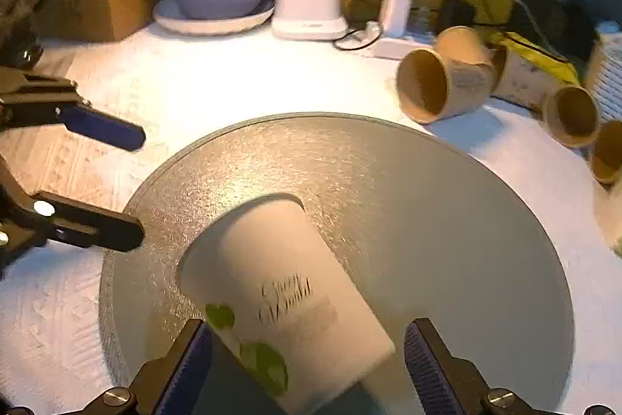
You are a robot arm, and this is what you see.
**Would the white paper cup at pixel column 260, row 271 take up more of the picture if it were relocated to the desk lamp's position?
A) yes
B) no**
B

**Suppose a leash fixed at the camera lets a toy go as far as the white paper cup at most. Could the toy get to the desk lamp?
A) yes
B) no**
B

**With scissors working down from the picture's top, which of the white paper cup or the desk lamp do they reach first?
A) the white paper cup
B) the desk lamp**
B

